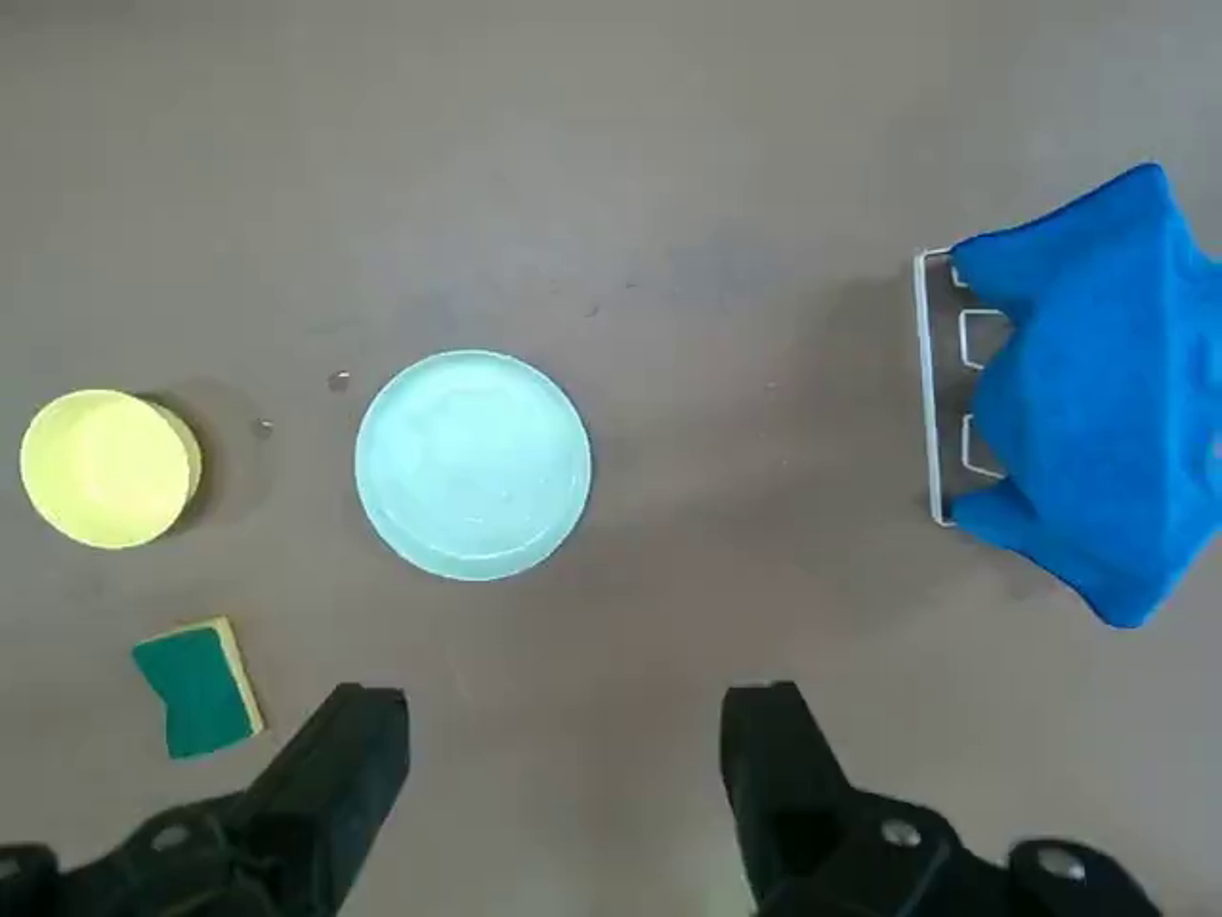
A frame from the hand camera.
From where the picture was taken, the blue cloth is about 43.7 cm away.
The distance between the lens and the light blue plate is 59.6 cm.
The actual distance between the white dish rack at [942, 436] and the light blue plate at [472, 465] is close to 38.7 cm.
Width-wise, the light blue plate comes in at 18.3 cm.
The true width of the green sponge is 6.9 cm.
